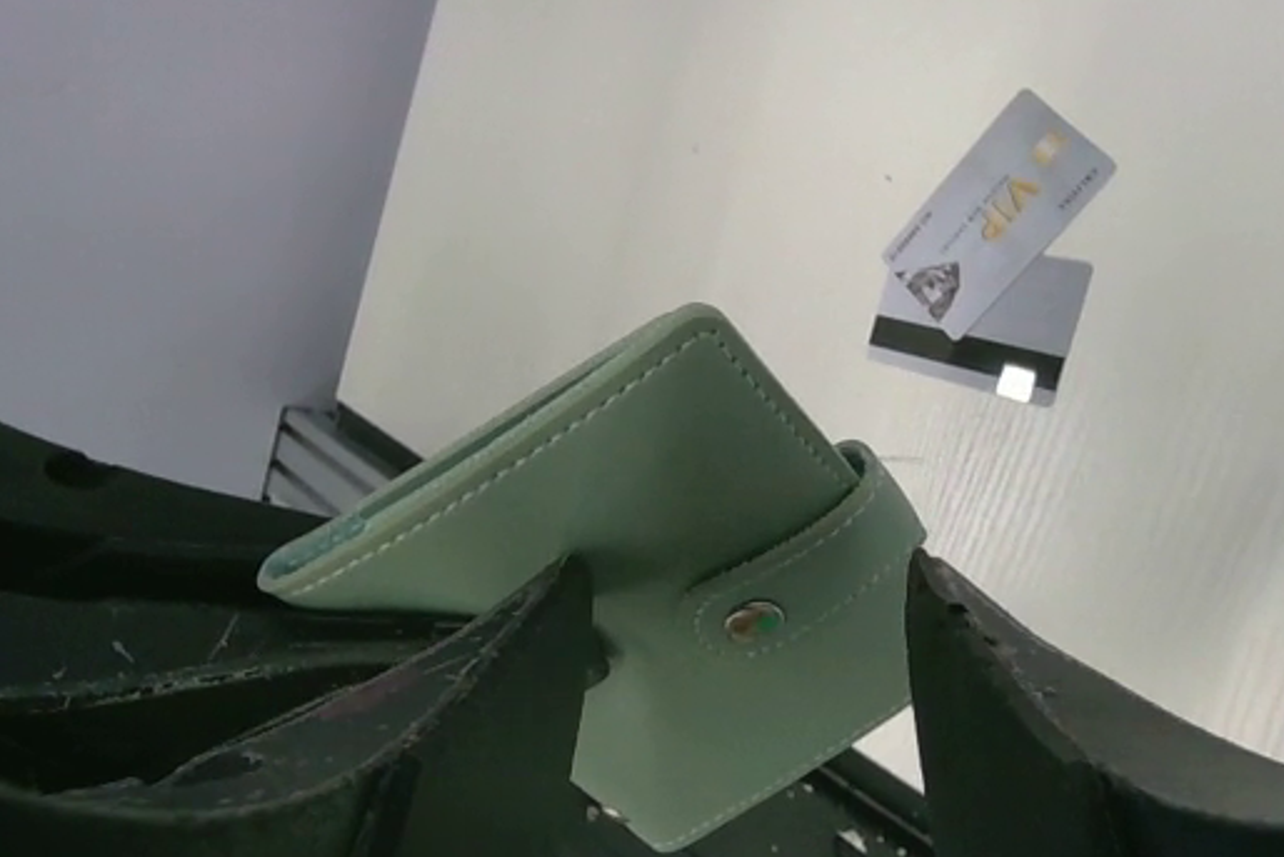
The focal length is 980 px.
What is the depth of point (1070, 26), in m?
0.36
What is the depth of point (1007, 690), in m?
0.09
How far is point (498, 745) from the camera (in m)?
0.09
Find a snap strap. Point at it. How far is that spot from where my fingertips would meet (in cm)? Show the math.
Where the fingertips would meet: pixel (747, 578), depth ≈ 14.9 cm
Snap strap: pixel (785, 600), depth ≈ 15.8 cm
Ahead = object depth − fingertip depth = 15.8 − 14.9 = 0.9 cm
Right of the fingertips ≈ 0.6 cm
Down from the fingertips ≈ 0.5 cm
Straight-line distance = √(ahead² + right² + down²) = √(0.9² + 0.6² + 0.5²) = 1.2 cm
